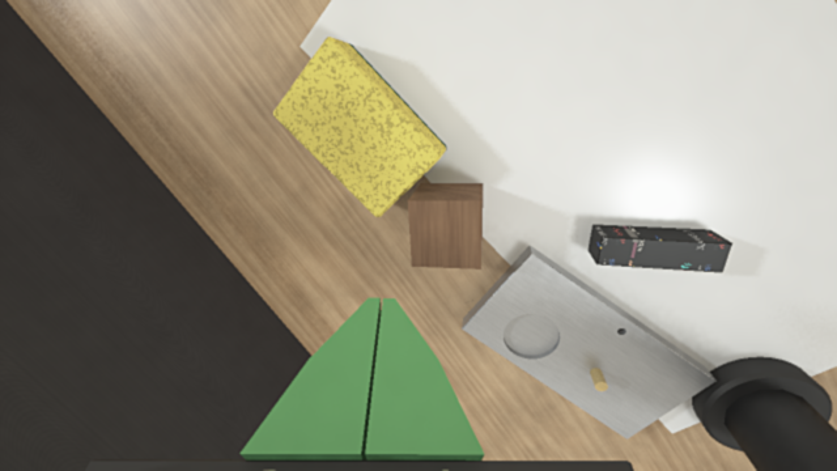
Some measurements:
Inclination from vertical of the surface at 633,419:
90 degrees
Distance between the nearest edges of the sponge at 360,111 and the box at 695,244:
5.1 inches
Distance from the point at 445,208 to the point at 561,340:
6.4 inches
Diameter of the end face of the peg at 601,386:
0.4 inches
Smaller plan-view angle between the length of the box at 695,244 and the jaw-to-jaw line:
2 degrees
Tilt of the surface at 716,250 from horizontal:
1 degree
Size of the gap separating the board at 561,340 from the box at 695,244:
0.9 inches
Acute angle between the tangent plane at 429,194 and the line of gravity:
0 degrees
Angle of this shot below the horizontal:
66 degrees
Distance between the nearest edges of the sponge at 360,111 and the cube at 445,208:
0.2 inches
